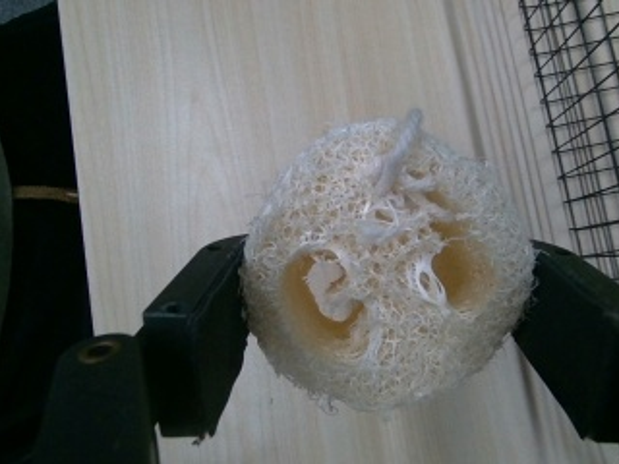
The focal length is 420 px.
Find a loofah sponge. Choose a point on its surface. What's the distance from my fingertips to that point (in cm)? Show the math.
Where the fingertips would meet: pixel (373, 256), depth ≈ 11.2 cm
Loofah sponge: pixel (389, 261), depth ≈ 7.8 cm
Ahead = object depth − fingertip depth = 7.8 − 11.2 = -3.4 cm
Right of the fingertips ≈ 0.0 cm
Down from the fingertips ≈ -0.1 cm
Total distance = √(ahead² + right² + down²) = √((-3.4)² + 0.0² + (-0.1)²) = 3.4 cm
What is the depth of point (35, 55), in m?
0.336
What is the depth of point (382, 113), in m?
0.216
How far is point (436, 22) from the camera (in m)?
0.220
